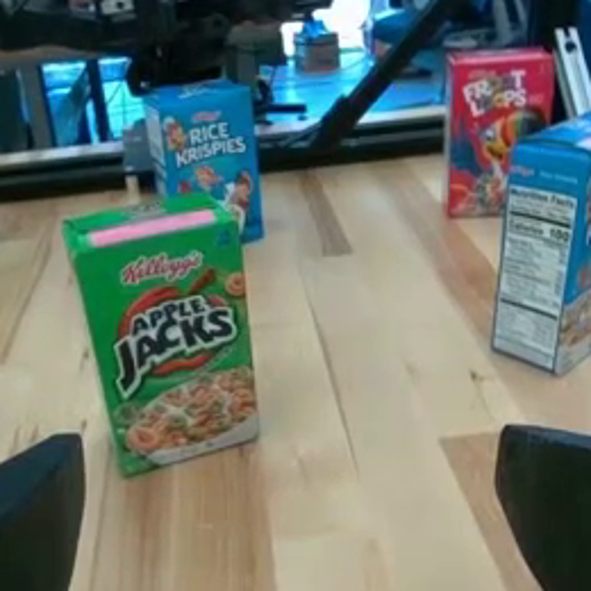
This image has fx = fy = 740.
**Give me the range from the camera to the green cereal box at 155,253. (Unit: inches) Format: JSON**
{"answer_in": 12.3}

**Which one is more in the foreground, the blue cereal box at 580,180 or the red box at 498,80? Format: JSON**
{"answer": "blue cereal box"}

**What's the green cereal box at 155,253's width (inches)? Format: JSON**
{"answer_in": 2.8}

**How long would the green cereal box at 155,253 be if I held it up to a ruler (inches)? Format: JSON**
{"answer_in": 5.0}

